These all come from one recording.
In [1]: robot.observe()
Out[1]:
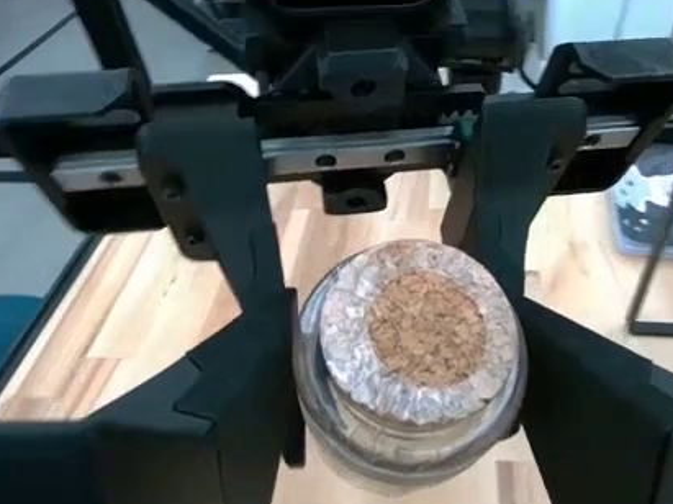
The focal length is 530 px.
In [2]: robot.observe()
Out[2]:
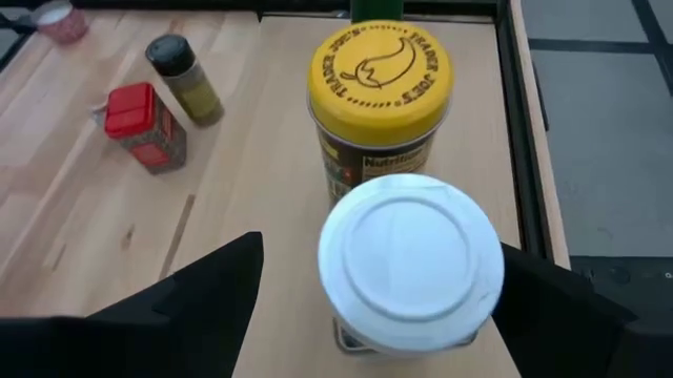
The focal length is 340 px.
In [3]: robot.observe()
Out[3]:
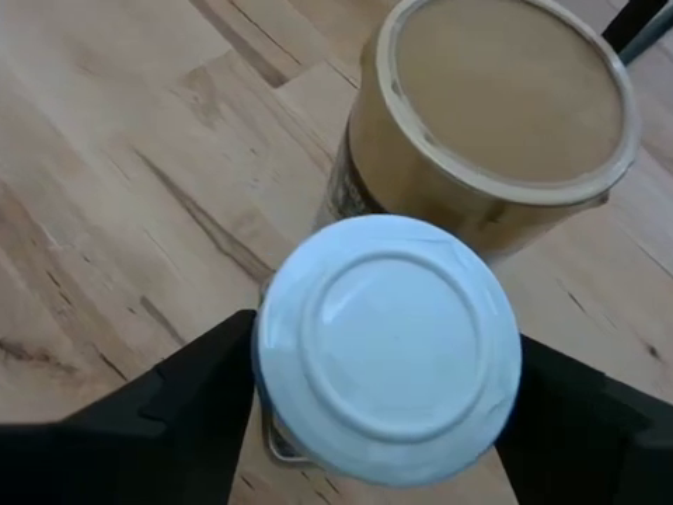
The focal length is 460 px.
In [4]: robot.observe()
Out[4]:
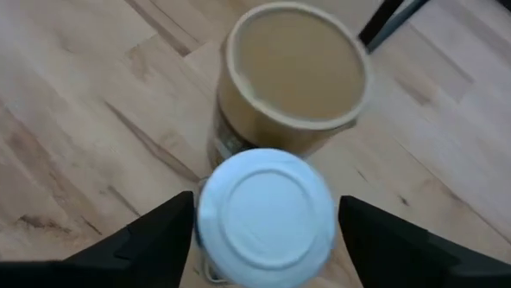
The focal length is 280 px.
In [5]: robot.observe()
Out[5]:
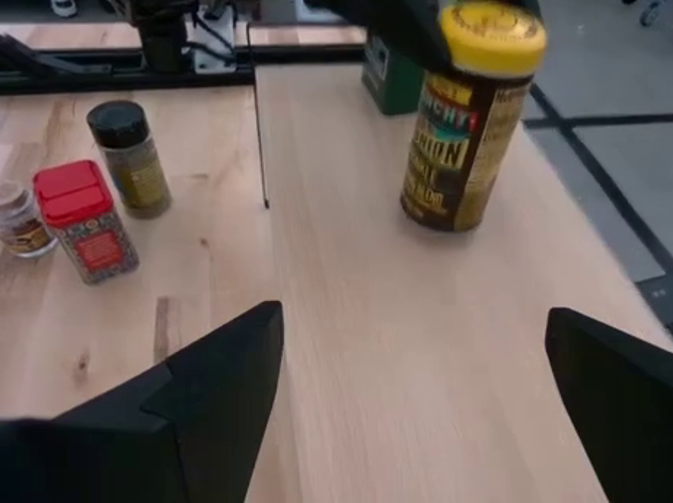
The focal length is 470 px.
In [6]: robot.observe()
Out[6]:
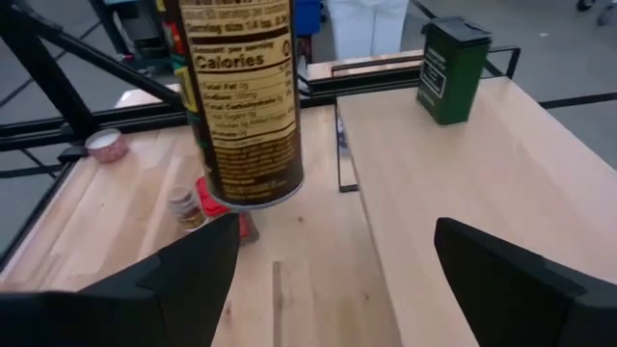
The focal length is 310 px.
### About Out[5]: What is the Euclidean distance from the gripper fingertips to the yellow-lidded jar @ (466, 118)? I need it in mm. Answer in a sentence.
I'd put it at 138 millimetres.

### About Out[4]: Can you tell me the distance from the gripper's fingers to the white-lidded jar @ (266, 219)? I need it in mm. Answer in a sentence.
I estimate 23 millimetres.

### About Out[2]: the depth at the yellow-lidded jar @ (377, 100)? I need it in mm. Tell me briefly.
Maybe 103 millimetres.

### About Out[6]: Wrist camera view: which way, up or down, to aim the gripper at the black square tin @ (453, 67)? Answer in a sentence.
It has to go up to point at the black square tin @ (453, 67).

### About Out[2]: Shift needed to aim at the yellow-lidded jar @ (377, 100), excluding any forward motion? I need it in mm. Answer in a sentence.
The offset is 2 millimetres right and 45 millimetres up.

